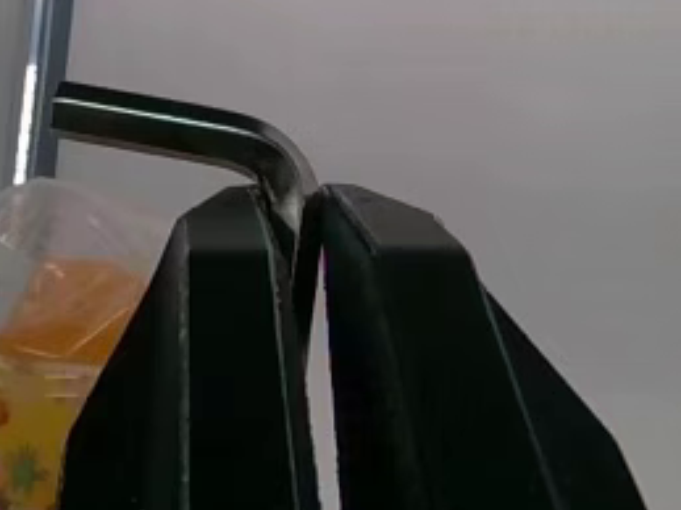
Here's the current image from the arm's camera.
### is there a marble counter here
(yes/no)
no

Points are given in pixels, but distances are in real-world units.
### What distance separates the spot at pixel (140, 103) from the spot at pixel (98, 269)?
about 437 millimeters

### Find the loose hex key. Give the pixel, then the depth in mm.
(177, 124), 100 millimeters

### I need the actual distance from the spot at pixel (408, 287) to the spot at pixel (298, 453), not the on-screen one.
about 17 millimeters

